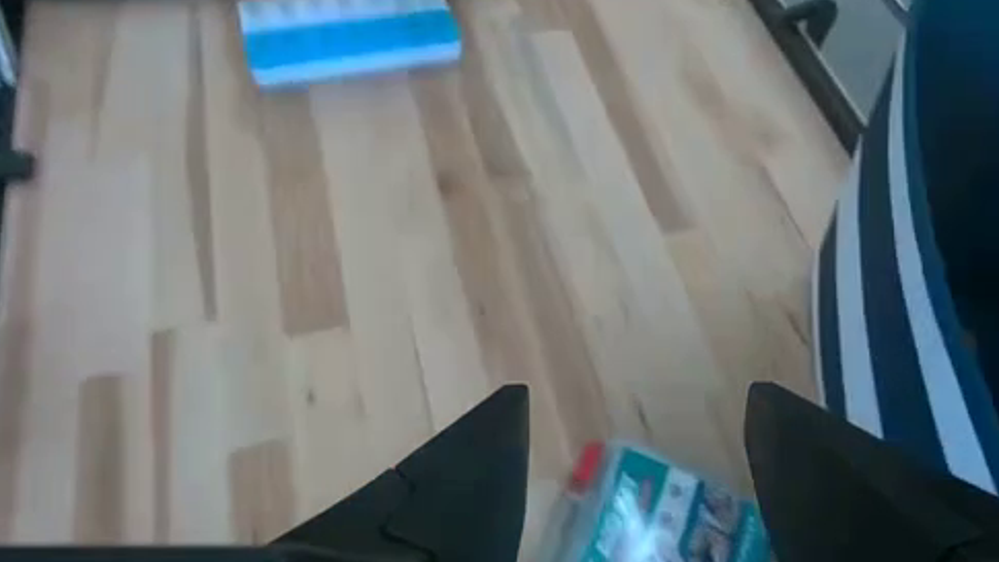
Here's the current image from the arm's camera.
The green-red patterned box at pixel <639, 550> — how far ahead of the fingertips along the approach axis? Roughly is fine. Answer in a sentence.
Projected onto the approach axis, the distance from the fingertips to the green-red patterned box at pixel <639, 550> comes to 220 mm.
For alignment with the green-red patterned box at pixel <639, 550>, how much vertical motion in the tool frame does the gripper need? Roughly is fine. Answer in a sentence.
The tool-frame vertical offset from the gripper line to the green-red patterned box at pixel <639, 550> comes out to 224 mm down.
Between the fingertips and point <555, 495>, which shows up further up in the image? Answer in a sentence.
The fingertips are further up in the image.
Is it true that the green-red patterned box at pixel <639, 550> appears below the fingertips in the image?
Yes.
